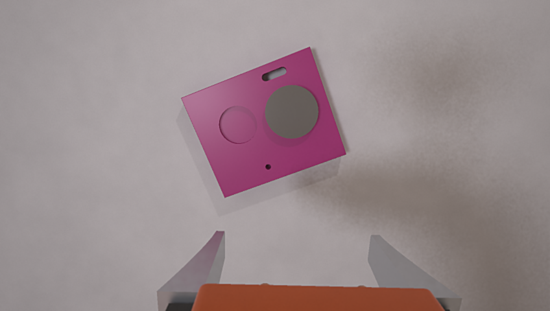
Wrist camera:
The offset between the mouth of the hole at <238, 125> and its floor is 0.004 m.
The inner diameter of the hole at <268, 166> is 0.005 m.
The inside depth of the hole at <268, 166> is 0.010 m.
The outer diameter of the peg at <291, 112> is 0.047 m.
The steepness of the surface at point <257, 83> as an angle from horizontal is 0 deg.
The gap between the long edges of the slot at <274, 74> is 0.007 m.
